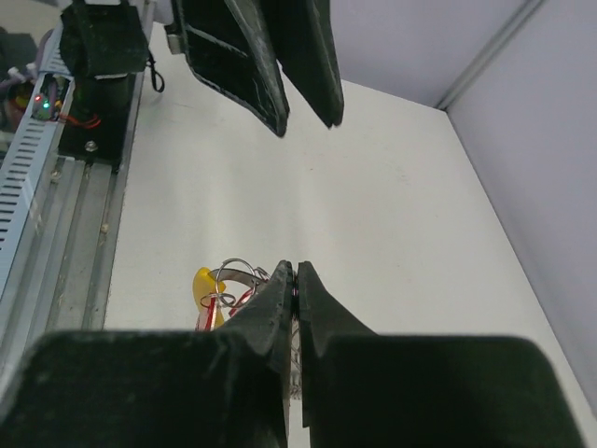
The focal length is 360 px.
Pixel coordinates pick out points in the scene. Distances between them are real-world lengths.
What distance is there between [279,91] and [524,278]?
0.696 meters

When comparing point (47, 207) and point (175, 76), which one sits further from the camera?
point (175, 76)

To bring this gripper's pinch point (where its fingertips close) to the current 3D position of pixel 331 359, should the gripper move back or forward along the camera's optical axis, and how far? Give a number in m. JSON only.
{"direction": "back", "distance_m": 0.113}

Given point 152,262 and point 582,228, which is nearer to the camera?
point 152,262

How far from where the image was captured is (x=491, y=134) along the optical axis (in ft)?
2.675

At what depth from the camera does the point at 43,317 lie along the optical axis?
34.5cm

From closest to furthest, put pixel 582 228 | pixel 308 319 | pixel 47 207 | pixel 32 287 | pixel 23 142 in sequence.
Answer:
pixel 308 319
pixel 32 287
pixel 47 207
pixel 23 142
pixel 582 228

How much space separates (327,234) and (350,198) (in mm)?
95

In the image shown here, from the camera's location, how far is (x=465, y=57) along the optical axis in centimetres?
86.3

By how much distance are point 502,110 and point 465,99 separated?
4.97 inches

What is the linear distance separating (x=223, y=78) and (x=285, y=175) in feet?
1.288

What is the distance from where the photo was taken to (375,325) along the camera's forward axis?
0.487 meters

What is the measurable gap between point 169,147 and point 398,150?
44.8 centimetres

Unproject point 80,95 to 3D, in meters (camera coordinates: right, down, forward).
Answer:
(-0.281, -0.167, 0.460)

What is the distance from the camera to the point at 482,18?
0.784 meters

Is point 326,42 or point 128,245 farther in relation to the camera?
point 128,245

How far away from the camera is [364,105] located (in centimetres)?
77.6

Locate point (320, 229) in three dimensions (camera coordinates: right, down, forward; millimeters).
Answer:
(30, 4, 538)

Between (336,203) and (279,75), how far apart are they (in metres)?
0.438

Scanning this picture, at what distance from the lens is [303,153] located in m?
0.614

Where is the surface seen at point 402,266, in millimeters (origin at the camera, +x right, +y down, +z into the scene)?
(160, 62, 565)

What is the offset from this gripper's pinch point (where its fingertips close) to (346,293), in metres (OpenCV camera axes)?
(0.065, 0.074, 0.347)

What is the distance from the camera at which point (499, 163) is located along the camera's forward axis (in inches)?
30.92

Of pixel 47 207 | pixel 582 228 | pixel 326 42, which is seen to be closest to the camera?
pixel 326 42

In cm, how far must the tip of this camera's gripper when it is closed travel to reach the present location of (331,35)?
10.2

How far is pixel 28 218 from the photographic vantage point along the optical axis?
39.0 cm

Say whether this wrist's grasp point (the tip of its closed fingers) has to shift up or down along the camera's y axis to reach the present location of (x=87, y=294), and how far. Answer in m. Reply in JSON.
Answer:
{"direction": "down", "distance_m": 0.052}
